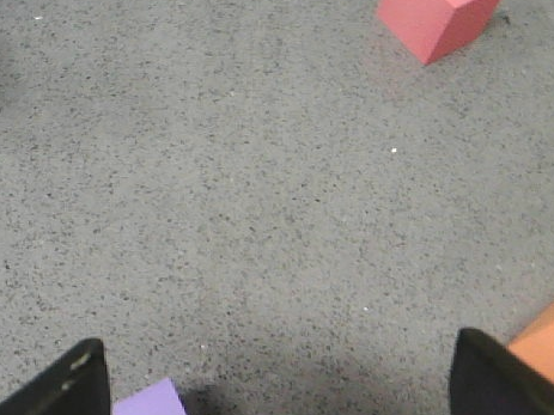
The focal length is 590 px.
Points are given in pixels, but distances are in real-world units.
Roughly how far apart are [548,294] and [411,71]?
192mm

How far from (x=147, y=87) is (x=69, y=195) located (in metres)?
0.097

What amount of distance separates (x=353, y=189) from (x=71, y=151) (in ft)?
0.613

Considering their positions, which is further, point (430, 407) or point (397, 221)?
point (397, 221)

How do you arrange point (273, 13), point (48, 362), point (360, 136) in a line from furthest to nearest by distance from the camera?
point (273, 13) → point (360, 136) → point (48, 362)

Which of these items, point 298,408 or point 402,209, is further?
point 402,209

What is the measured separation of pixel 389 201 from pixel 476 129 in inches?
3.85

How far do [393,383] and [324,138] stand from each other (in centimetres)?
17.1

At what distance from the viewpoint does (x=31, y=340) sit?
325 mm

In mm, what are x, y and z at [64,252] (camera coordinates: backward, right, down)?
(-350, -126, 27)

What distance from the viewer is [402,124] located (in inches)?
16.97

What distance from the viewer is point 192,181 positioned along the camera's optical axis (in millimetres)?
385

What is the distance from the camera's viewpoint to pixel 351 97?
1.430 feet

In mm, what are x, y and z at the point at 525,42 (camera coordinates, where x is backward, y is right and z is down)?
(-488, 204, -135)

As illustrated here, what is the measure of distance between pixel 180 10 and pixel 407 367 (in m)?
0.305

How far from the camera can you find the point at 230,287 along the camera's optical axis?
0.355 meters

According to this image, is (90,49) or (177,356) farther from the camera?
(90,49)

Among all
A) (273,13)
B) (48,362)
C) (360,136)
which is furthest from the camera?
(273,13)

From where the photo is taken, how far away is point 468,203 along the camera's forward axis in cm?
40.7

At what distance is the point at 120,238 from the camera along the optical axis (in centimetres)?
35.9

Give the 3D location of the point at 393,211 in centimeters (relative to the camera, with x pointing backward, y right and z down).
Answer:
(-39.6, 7.8, 0.2)

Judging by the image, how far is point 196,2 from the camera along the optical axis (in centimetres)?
45.7

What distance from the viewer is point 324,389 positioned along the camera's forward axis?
33.4cm
